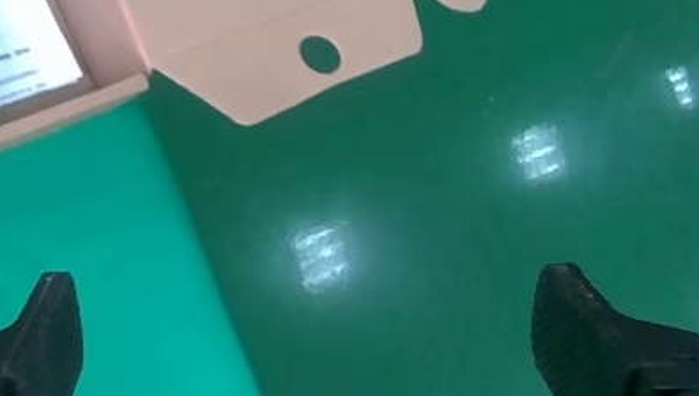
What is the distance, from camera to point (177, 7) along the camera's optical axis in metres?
0.367

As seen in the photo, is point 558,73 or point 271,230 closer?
point 271,230

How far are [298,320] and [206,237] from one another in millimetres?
77

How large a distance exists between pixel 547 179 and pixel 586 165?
0.149 feet

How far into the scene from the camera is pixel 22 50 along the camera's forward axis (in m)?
0.371

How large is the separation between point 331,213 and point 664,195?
324 millimetres

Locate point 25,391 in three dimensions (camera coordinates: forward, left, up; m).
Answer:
(0.113, 0.050, -0.030)

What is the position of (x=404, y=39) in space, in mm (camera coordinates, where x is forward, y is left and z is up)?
(437, -28, 86)

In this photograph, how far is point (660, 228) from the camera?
65.8cm

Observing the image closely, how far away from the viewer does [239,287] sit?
0.431m

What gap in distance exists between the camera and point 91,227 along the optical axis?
0.380m

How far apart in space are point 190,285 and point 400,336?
0.508ft

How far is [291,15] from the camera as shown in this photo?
0.401m

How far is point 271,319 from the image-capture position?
44.0 centimetres

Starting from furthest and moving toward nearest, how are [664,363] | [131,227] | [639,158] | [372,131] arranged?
[639,158], [372,131], [131,227], [664,363]

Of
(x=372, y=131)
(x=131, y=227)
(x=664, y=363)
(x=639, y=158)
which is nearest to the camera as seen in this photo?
(x=664, y=363)

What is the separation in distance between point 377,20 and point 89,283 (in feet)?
0.682

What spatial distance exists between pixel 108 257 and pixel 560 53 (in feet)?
1.257

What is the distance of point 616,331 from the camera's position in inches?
5.15

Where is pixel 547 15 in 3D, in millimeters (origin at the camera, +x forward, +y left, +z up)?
(604, -144, 135)

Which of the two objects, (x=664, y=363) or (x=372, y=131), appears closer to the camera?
(x=664, y=363)

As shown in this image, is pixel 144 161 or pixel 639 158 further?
pixel 639 158

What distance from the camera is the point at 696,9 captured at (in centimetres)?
70.9
